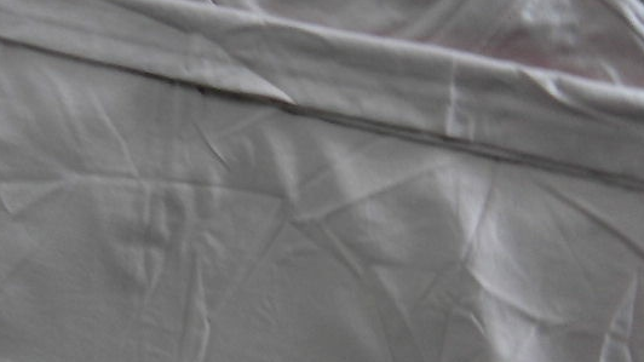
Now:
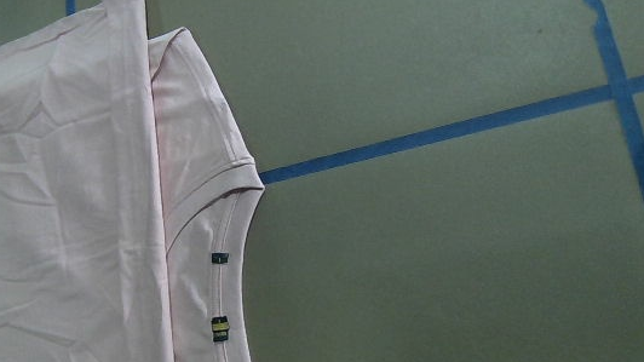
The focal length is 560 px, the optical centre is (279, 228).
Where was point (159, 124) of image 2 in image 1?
out of view
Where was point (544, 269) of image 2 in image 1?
out of view
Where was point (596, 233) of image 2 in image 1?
out of view
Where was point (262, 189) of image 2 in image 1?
out of view
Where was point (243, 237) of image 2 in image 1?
out of view
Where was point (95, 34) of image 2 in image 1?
out of view
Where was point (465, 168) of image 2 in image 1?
out of view
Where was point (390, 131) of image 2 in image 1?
out of view
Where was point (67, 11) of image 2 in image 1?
out of view
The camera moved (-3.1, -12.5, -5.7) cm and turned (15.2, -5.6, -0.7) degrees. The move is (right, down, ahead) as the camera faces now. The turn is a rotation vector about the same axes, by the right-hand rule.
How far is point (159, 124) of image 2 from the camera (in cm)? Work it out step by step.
Match in image 1: out of view, so can't triangulate
Depth by eye ≈ 44.8 cm
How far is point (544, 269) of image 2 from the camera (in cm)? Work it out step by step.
Match in image 1: out of view, so can't triangulate
Depth by eye ≈ 33.1 cm
